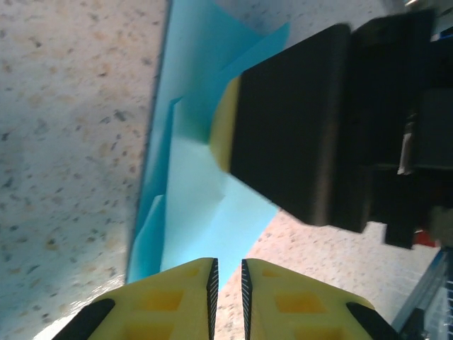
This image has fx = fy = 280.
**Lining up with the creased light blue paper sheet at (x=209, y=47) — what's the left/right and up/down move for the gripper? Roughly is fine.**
1 centimeter left; 6 centimeters up

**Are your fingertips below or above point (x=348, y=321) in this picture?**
above

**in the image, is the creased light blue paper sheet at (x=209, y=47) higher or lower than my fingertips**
higher

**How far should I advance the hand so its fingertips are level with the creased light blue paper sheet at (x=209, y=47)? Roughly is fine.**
approximately 8 centimeters

